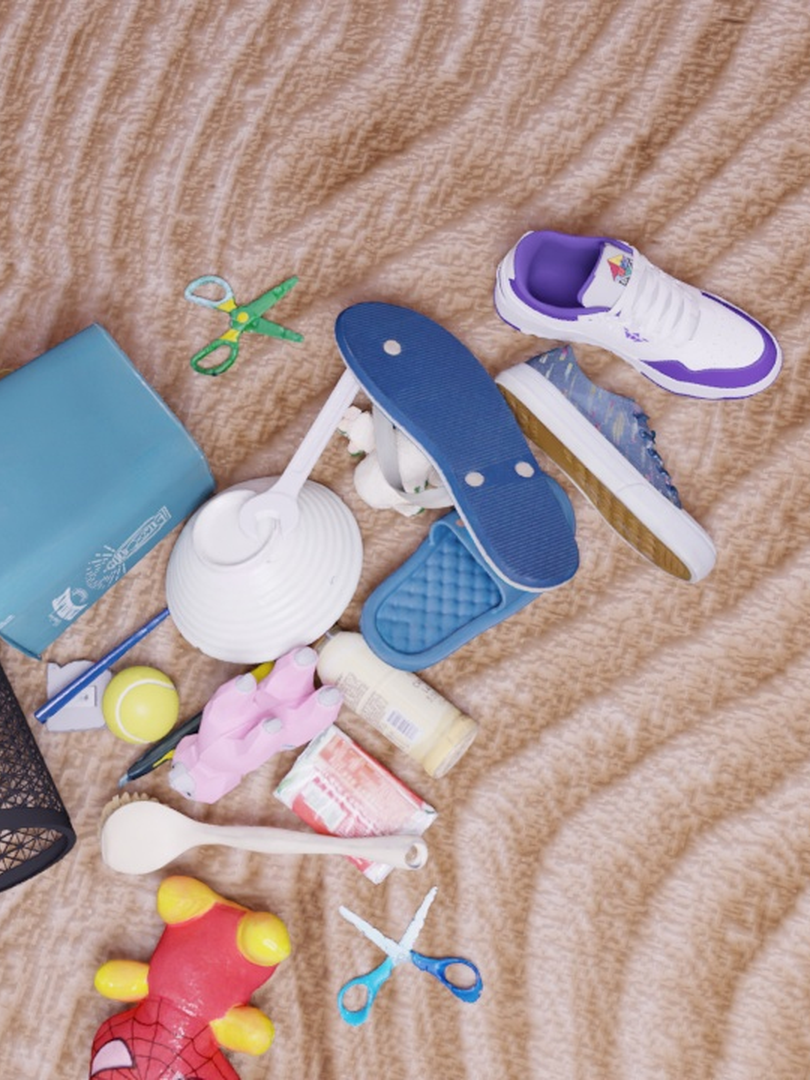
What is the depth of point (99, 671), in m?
1.18
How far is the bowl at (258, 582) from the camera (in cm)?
113.8
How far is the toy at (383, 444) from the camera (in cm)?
116.4
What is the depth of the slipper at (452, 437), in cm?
111.3
